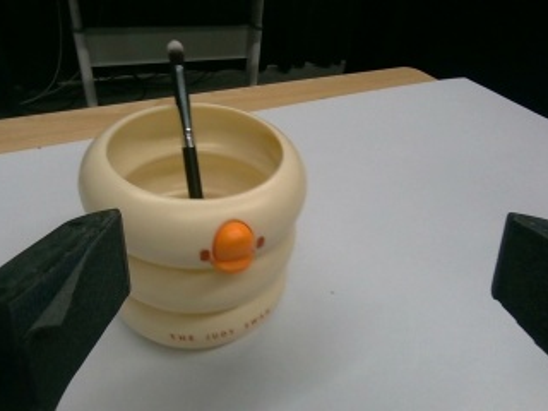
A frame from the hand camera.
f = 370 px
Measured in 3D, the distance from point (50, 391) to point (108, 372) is 14.2 centimetres.
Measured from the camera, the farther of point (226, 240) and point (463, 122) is point (463, 122).
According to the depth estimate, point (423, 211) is 31.7 centimetres from the camera.
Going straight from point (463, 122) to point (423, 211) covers 21.4 centimetres.
